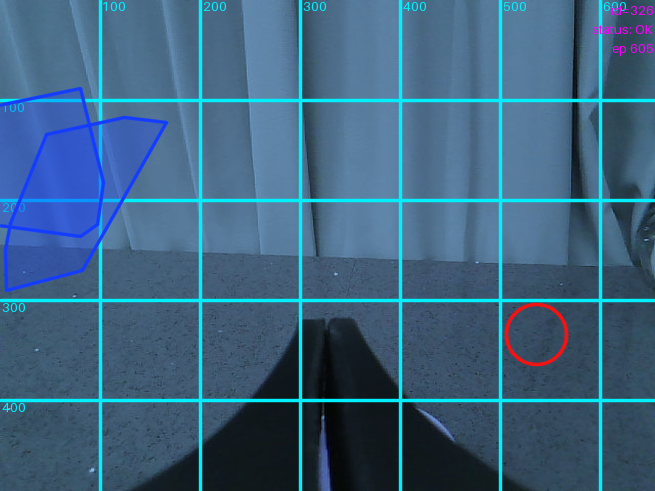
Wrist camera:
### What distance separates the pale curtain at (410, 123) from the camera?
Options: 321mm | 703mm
703mm

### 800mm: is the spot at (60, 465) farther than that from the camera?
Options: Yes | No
No

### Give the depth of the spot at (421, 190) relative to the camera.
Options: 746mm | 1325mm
746mm

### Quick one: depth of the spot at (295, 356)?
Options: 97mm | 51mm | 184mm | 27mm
97mm

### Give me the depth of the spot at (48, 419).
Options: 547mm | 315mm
547mm

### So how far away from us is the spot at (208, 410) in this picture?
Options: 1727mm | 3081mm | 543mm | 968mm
543mm

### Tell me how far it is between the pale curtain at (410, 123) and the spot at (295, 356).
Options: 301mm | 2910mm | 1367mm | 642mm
642mm

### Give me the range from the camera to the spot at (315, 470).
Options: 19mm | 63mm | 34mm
63mm

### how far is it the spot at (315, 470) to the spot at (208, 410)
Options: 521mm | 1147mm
521mm

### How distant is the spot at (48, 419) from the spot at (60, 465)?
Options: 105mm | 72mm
72mm

